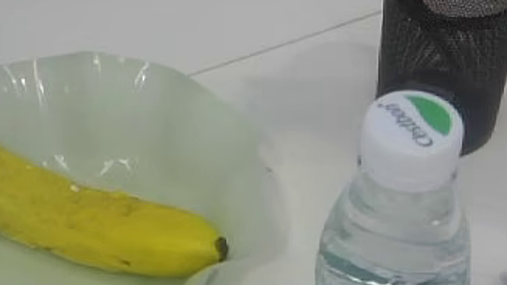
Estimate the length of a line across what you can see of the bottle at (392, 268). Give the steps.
Physical size ≈ 5.6 cm
Endpoints: (317, 267), (469, 271)
Size in pixels = sqrt((469 - 317)^2 + (271 - 267)^2) = 152 px
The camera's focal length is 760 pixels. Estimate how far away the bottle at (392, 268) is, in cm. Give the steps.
Depth = focal length * physical size / size in pixels = 760 * 5.6 / 152 = 28.0 cm
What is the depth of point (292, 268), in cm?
42.0
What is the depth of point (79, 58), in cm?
44.8
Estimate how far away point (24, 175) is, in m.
0.408
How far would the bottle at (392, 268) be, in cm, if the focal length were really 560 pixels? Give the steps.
Depth = focal length * physical size / size in pixels = 560 * 5.6 / 152 = 20.6 cm
